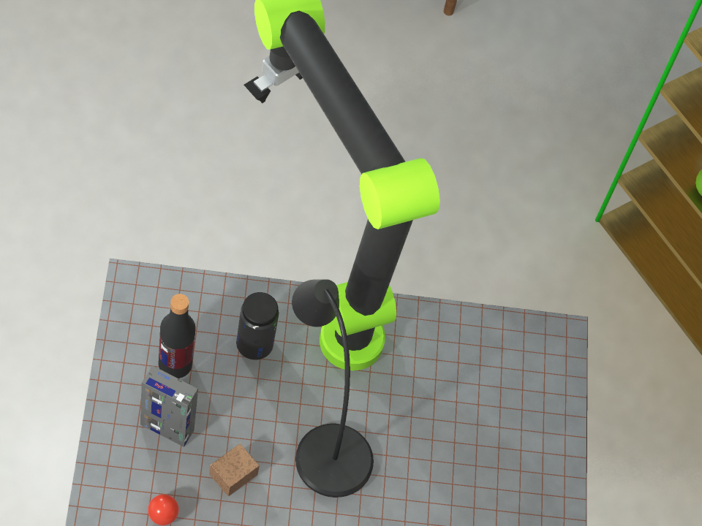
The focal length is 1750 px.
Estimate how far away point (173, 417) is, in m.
2.943
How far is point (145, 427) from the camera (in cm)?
303.3
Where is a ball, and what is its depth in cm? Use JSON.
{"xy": [163, 509], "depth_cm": 291.0}
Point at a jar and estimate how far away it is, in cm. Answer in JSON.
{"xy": [257, 326], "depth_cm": 301.1}
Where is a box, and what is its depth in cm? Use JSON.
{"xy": [234, 470], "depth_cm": 296.9}
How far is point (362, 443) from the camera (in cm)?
304.8
